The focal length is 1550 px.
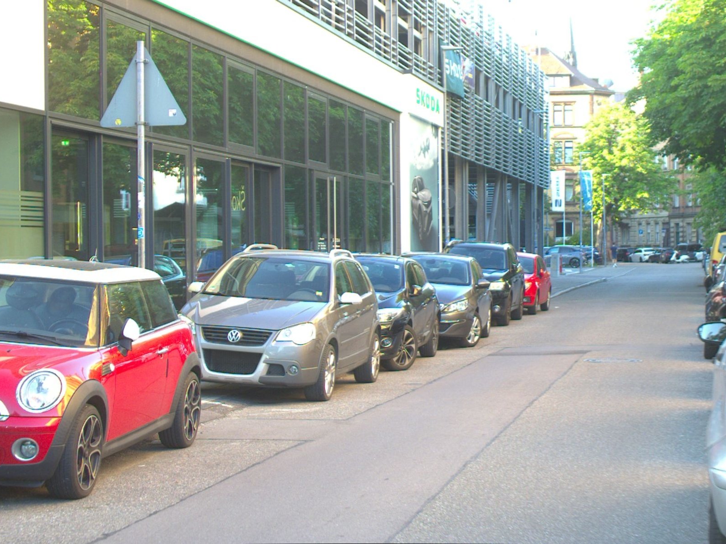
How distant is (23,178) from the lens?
51.6 meters

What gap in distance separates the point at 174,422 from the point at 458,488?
8.94 feet

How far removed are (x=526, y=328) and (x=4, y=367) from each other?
69.4 ft

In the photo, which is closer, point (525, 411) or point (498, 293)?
point (525, 411)

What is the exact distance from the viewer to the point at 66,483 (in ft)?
31.4

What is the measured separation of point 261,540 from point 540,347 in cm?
1673

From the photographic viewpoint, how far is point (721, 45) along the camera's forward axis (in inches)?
1694

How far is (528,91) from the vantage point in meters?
63.9

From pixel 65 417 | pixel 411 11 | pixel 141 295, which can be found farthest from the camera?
pixel 411 11

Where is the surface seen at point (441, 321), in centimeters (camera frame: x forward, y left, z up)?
(2220, -112, -71)

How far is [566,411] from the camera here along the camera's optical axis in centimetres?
1453

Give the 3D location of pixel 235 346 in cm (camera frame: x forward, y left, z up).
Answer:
(1527, 125, -72)

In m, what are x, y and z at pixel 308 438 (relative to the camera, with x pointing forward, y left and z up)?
(12.91, 0.45, -1.38)

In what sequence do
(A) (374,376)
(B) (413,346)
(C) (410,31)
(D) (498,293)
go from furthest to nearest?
(C) (410,31) → (D) (498,293) → (B) (413,346) → (A) (374,376)

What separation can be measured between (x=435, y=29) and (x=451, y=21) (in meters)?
1.71

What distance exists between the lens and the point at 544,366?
20.4 metres

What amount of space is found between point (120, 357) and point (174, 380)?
1.13 meters

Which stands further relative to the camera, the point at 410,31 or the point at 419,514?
the point at 410,31

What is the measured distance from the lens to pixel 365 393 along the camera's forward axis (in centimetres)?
1690

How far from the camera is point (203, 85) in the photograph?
45.4 m

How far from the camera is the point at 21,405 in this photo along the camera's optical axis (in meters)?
9.39

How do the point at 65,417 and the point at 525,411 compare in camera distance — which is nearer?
the point at 65,417

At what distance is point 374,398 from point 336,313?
1.04m
